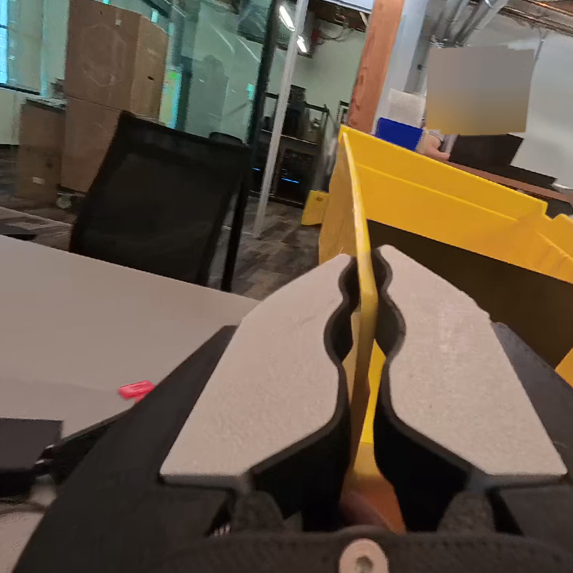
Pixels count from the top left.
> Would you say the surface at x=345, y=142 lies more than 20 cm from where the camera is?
Yes.
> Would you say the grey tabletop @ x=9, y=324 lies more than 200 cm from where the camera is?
No.
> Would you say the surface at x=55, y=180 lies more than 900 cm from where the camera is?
No.
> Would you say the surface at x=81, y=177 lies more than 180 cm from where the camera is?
Yes.
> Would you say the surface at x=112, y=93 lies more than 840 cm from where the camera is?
No.
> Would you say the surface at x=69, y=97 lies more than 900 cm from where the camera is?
No.
